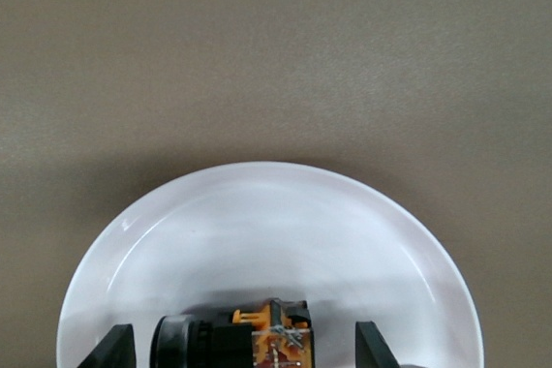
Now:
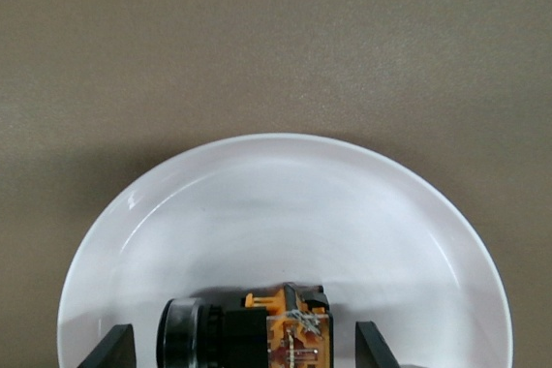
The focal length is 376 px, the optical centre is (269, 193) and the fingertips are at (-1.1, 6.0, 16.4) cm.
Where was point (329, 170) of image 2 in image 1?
[311, 194]
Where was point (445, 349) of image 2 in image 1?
[422, 355]
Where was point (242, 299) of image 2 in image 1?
[230, 315]
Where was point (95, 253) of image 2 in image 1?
[93, 271]
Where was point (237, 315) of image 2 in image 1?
[225, 330]
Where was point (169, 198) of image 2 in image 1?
[163, 219]
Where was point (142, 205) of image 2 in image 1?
[137, 227]
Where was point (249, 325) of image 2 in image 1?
[236, 340]
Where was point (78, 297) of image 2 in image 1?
[77, 311]
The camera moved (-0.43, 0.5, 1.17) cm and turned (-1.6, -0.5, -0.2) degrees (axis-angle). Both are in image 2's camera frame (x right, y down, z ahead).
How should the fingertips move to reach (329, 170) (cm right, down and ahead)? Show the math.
Match in image 1: (311, 194)
Lens distortion: small
Without the rotation = (311, 194) rotated by (1.6, 0.5, 0.2) degrees = (314, 184)
Disparity in x = 314 − 329 = -15 px
Pixels from centre = 314 − 269 = 45 px
Depth = (focal length × move right − pixels from centre × move ahead) ÷ disparity = (376 × (-0.43) − 45 × 1.17) ÷ (-15) = (-161.68 − 52.65) ÷ (-15) = -214.33 ÷ (-15) = 14.3 cm
Right of the camera = (x − centre x) × depth ÷ focal length = (329 − 269) × 14.3 ÷ 376 = 2.3 cm
Down from the camera = (y − centre y) × depth ÷ focal length = (170 − 193) × 14.3 ÷ 376 = -0.9 cm
Offset = (right, down, depth) − fingertips = (2.3, -0.9, 14.3) − (-1.1, 6.0, 16.4) = (3.4, -6.9, -2.1) cm
Would closing now pinch that exact spot? no
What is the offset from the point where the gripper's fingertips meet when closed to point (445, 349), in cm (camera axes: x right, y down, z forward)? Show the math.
Match in image 1: (422, 355)
Lens distortion: small
Without the rotation = (422, 355) rotated by (1.6, 0.5, 0.2) degrees = (423, 344)
Disparity in x = 423 − 445 = -22 px
Pixels from centre = 423 − 269 = 154 px
Depth = (focal length × move right − pixels from centre × move ahead) ÷ disparity = (376 × (-0.43) − 154 × 1.17) ÷ (-22) = (-161.68 − 180.18) ÷ (-22) = -341.86 ÷ (-22) = 15.5 cm
Right of the camera ≈ 7.4 cm
Down from the camera ≈ 6.5 cm
Offset = (right, down, depth) − fingertips = (7.4, 6.5, 15.5) − (-1.1, 6.0, 16.4) = (8.5, 0.5, -0.9) cm
Would closing now pinch that exact spot? no
